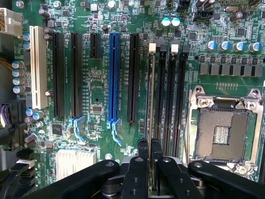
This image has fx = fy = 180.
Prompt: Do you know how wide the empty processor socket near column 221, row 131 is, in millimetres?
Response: 48 millimetres.

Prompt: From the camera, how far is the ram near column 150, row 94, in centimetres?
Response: 18.9 centimetres.

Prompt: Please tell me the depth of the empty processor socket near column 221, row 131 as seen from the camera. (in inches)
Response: 7.4 inches.

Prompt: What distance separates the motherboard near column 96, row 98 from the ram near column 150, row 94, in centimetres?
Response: 5.9 centimetres.

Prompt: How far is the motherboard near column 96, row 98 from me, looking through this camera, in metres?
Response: 0.197 metres.

